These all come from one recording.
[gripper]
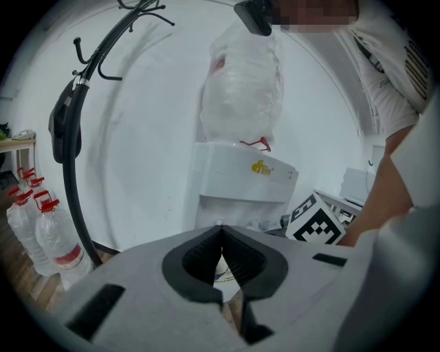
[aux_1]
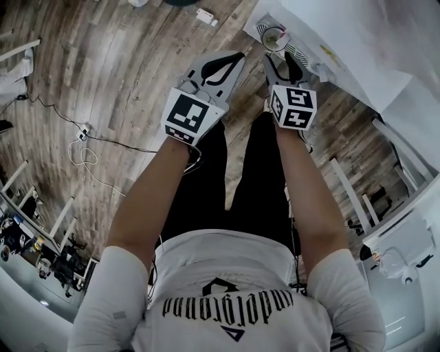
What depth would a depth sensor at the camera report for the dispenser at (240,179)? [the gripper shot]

22 centimetres

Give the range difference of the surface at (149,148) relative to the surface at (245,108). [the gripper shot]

16 centimetres

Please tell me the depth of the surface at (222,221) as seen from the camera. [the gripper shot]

28 centimetres

